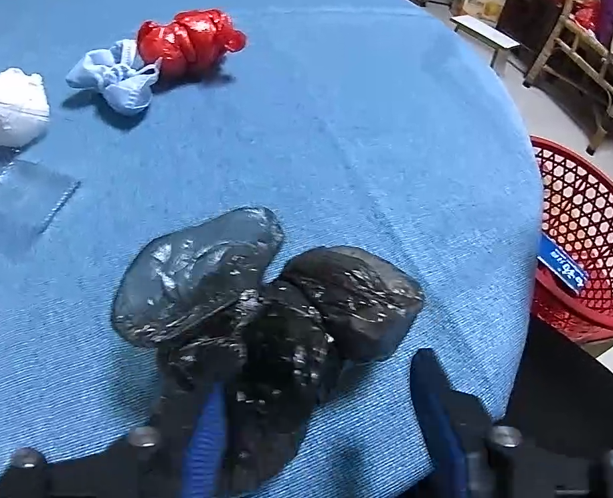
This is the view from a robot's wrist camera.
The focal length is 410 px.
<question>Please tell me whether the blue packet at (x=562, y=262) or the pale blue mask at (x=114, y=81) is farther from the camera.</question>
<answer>The blue packet</answer>
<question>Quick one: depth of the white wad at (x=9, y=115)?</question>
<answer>About 20.7 centimeters</answer>
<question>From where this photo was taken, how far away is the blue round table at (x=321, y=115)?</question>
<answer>About 28.0 centimeters</answer>
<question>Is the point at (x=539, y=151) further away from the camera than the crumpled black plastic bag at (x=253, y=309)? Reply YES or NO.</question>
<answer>YES</answer>
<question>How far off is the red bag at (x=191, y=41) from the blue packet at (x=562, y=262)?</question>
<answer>About 42.7 centimeters</answer>
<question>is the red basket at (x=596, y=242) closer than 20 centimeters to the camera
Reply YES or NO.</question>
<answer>NO</answer>
